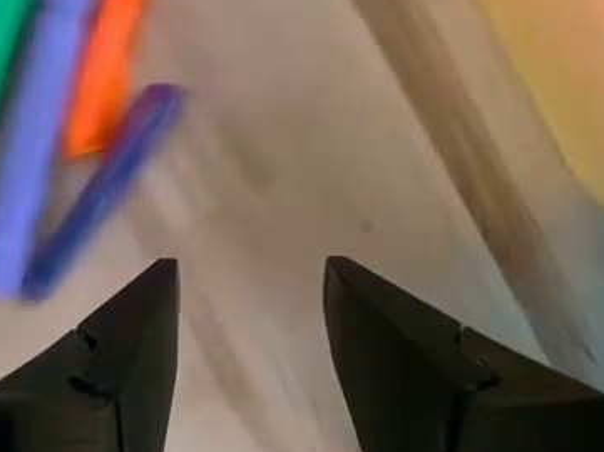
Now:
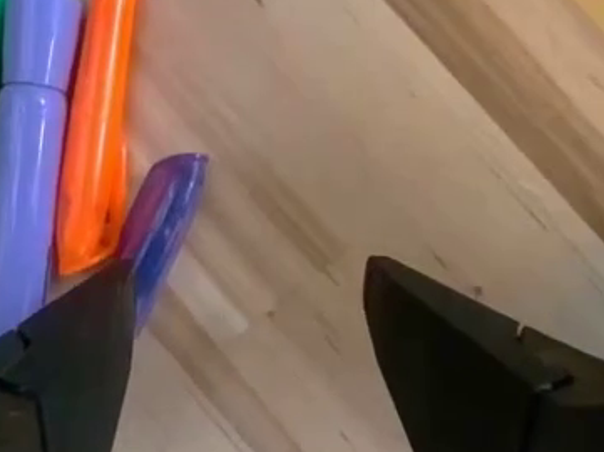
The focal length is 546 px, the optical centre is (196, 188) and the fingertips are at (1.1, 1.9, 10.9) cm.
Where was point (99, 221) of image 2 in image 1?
[97, 124]
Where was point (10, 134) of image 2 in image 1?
[40, 49]
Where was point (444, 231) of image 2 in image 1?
[352, 175]
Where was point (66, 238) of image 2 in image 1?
[71, 132]
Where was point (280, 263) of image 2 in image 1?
[224, 176]
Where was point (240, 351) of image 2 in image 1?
[186, 238]
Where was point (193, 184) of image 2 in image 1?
[170, 111]
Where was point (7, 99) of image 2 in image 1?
[42, 22]
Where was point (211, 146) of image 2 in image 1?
[191, 80]
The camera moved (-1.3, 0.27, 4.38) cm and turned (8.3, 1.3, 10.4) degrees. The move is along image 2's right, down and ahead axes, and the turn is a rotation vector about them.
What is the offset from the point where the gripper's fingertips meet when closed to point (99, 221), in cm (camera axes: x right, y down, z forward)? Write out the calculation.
Same point in image 1: (97, 124)
Lens distortion: small
With the camera's turn undone = (97, 124) rotated by (-8.3, -1.3, -10.4) degrees = (82, 223)
Parallax in x = 82 − 99 = -17 px
Pixels from centre = 82 − 196 = -114 px
Depth = (focal length × move right − pixels from centre × move ahead) / parallax = (546 × (-1.3) − (-114) × 4.38) / (-17) = (-709.8 − (-499.32)) / (-17) = -210.48 / (-17) = 12.4 cm
Right of the camera = (x − centre x) × depth / focal length = (99 − 196) × 12.4 / 546 = -2.2 cm
Down from the camera = (y − centre y) × depth / focal length = (221 − 188) × 12.4 / 546 = 0.7 cm
From the fingertips = (right, down, depth) − fingertips = (-2.2, 0.7, 12.4) − (1.1, 1.9, 10.9) = (-3.3, -1.2, 1.5) cm
Between the fingers? no
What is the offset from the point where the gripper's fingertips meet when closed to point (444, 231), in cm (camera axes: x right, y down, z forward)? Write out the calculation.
Same point in image 1: (352, 175)
Lens distortion: small
With the camera's turn undone = (352, 175) rotated by (-8.3, -1.3, -10.4) degrees = (341, 227)
Parallax in x = 341 − 444 = -103 px
Pixels from centre = 341 − 196 = 145 px
Depth = (focal length × move right − pixels from centre × move ahead) / parallax = (546 × (-1.3) − 145 × 4.38) / (-103) = (-709.8 − 635.1) / (-103) = -1344.9 / (-103) = 13.1 cm
Right of the camera = (x − centre x) × depth / focal length = (444 − 196) × 13.1 / 546 = 6.0 cm
Down from the camera = (y − centre y) × depth / focal length = (231 − 188) × 13.1 / 546 = 1.0 cm
From the fingertips = (right, down, depth) − fingertips = (6.0, 1.0, 13.1) − (1.1, 1.9, 10.9) = (4.9, -0.9, 2.2) cm
Between the fingers? no
